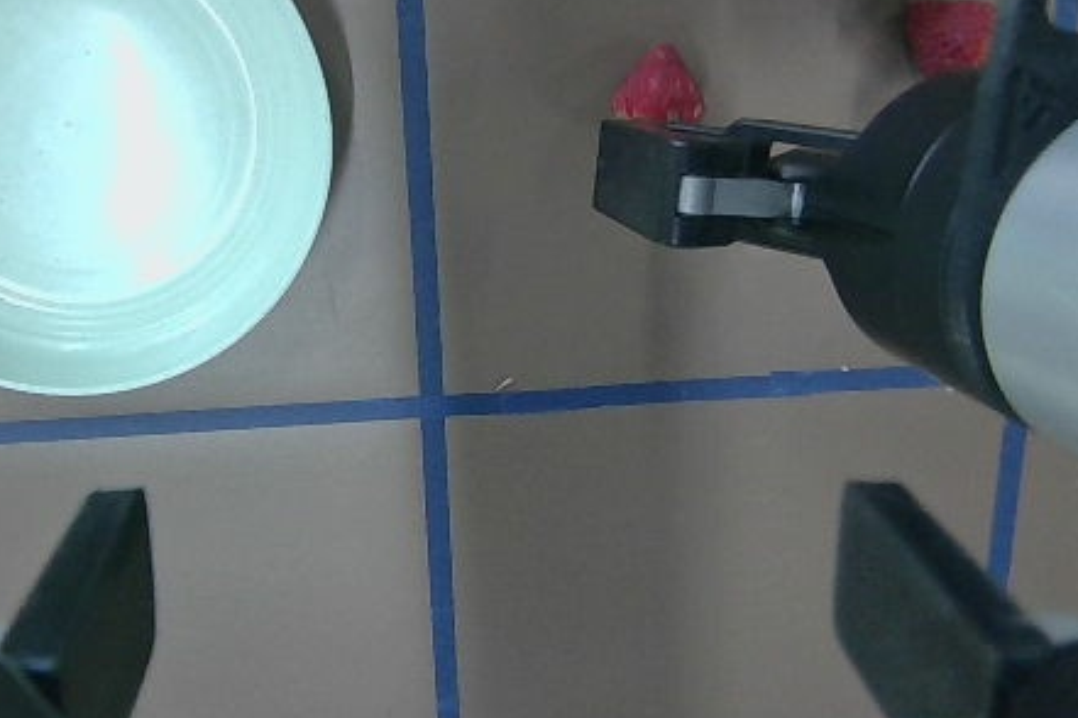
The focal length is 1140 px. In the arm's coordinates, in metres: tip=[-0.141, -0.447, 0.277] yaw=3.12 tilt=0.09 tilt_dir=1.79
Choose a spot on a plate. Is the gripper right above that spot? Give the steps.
Plate: at (50, 116)
Spot straight below the gripper: (440, 114)
Error right in the picture: about -0.143 m
Error up in the picture: about 0.003 m
Picture right, in the arm's axes = (cos(yaw), sin(yaw)) = (cos(3.12), sin(3.12)) = (-1.000, 0.022)
Picture up, in the arm's axes = (-sin(yaw), cos(yaw)) = (-0.022, -1.000)
Move = error right * picture right + error up * picture up = -0.143 * (-1.000, 0.022) + 0.003 * (-0.022, -1.000) = (0.143, -0.006) m
Target = tip + move = (-0.141, -0.447) + (0.143, -0.006) = (0.002, -0.453) m
Length of the move = sqrt(0.143^2 + (-0.006)^2) = 0.143 m
Lined up (within 0.02 m)? 0.143 >= 0.02, so no
